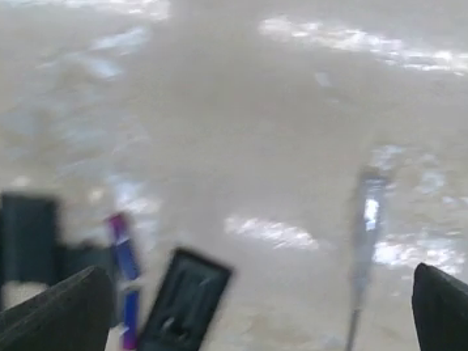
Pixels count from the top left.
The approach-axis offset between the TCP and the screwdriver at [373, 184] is 130 mm.
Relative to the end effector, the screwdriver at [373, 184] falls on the right.
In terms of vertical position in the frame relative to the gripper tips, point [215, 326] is further down.
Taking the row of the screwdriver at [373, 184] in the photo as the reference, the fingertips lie below it.
